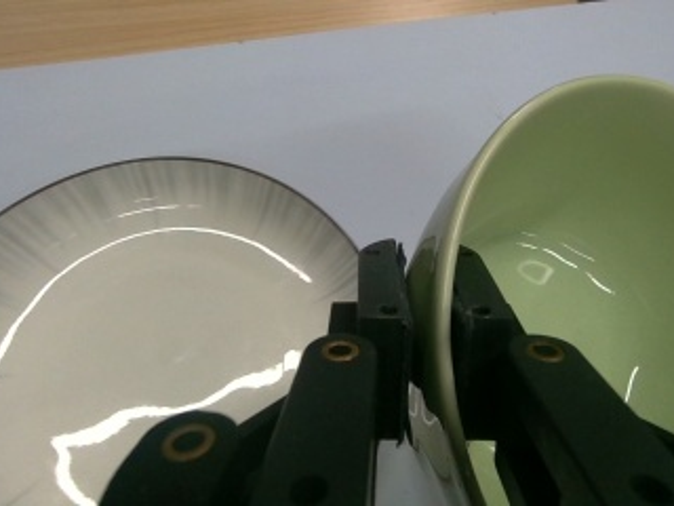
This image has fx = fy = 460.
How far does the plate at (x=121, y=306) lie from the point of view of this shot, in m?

0.21 meters.

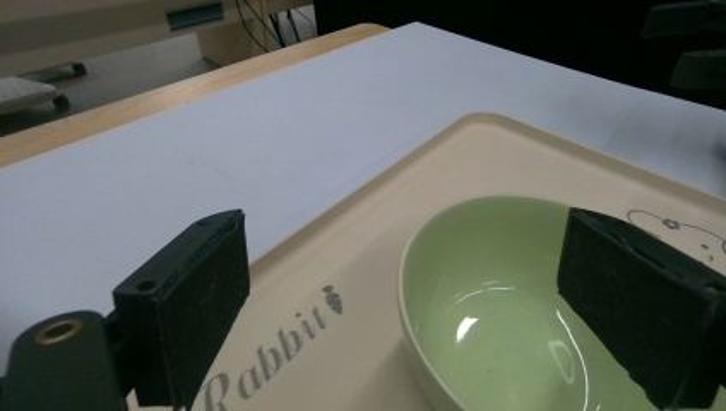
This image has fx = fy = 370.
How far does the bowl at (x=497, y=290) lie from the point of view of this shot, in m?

0.21 meters.

